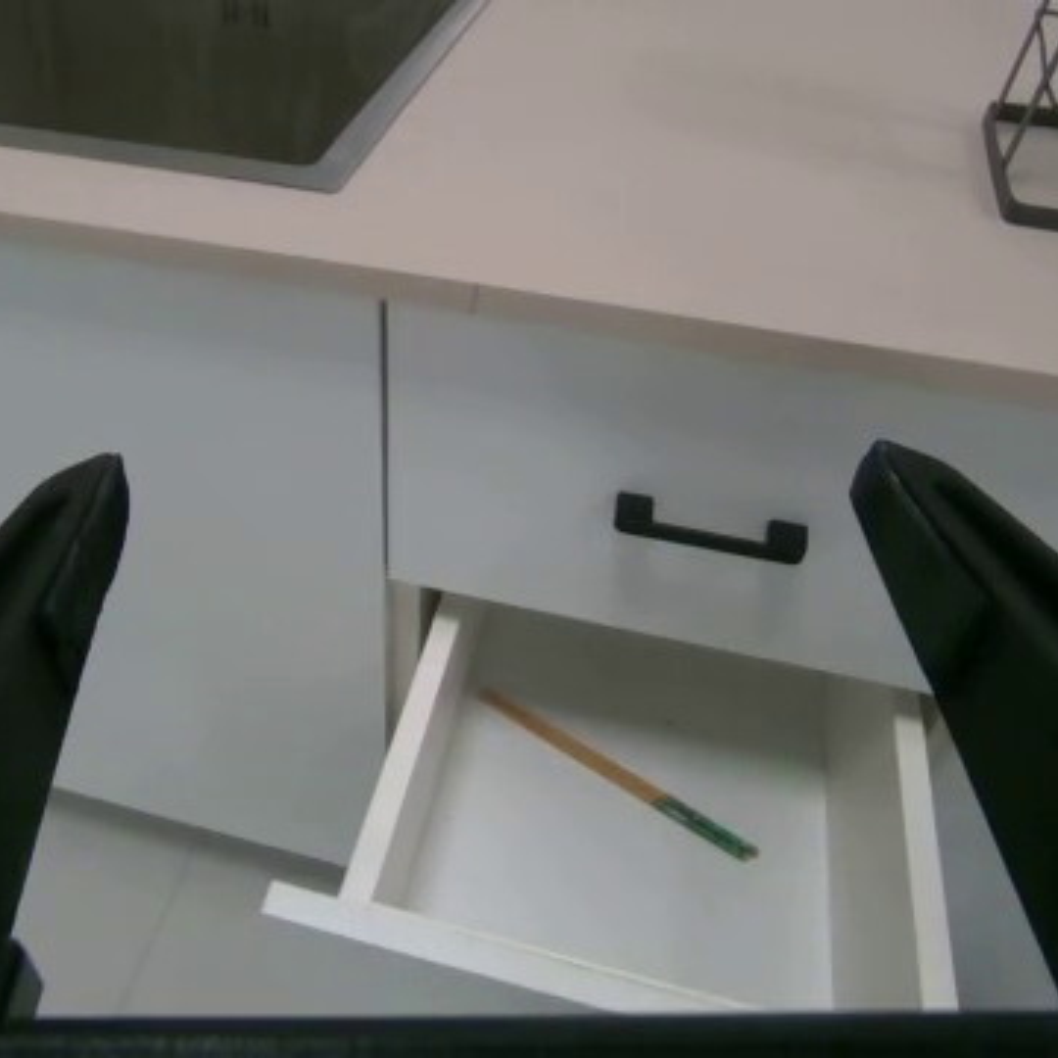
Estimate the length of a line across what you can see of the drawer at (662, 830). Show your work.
True size ≈ 33.2 cm
Endpoints: (382, 772), (938, 888)
Size in the image = √((938 − 382)² + (888 − 772)²) = 568 px
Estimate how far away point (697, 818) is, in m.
0.70
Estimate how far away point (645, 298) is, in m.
0.45
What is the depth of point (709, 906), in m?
0.67
